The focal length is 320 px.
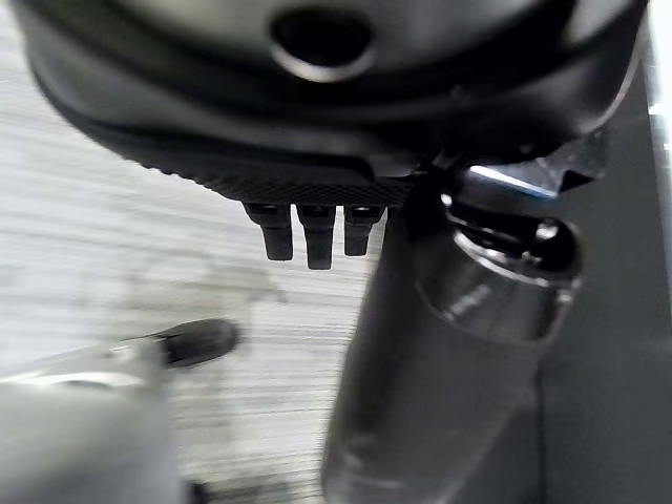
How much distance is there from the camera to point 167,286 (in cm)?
55.9

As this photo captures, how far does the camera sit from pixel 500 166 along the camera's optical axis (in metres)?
0.072

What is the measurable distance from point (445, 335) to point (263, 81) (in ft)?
0.247

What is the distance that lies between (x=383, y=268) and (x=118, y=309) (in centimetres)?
58.7

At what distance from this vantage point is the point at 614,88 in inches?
2.14

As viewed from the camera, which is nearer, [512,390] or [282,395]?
[512,390]

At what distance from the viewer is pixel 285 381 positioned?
0.623 metres

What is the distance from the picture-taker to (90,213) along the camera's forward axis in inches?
20.64

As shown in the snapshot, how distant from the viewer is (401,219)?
3.59 inches

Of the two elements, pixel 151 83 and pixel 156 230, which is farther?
pixel 156 230

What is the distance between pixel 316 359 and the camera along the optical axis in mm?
651

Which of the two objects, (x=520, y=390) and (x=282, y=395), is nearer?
(x=520, y=390)

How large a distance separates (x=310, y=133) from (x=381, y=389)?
3.21 inches

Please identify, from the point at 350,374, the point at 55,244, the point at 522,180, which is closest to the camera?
the point at 522,180

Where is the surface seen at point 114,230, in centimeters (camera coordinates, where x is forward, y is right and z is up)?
(53.5, -39.7, 5.6)

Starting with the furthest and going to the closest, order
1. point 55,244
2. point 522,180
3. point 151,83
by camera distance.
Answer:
point 55,244
point 522,180
point 151,83

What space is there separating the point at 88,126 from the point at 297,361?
62.1cm

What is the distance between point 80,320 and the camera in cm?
50.7

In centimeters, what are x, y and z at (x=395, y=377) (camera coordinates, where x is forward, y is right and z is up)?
(10.2, 1.4, -3.7)

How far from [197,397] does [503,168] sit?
63.3 cm

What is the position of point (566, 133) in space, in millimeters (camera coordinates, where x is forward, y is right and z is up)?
(61, 41, 25)

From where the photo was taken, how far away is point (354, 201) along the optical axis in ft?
0.285
